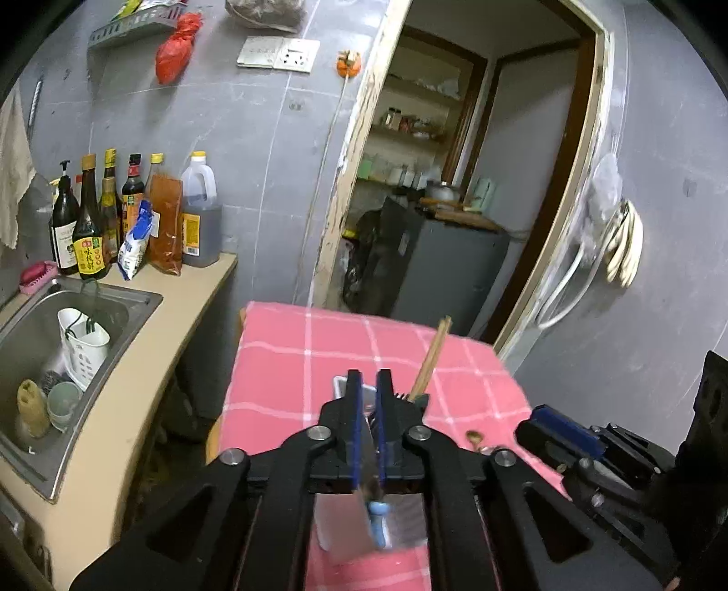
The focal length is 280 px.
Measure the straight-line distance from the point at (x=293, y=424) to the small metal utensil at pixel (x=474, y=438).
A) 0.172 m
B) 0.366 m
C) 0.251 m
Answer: C) 0.251 m
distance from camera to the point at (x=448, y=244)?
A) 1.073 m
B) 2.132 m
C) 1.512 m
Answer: A) 1.073 m
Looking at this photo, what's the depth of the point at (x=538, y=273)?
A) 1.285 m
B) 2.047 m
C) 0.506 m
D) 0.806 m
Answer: D) 0.806 m
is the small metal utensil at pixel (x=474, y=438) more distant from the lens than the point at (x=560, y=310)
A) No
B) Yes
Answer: A) No
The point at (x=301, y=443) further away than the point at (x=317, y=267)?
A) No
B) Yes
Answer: A) No
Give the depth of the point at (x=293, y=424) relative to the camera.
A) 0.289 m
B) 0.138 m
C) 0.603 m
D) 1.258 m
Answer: A) 0.289 m
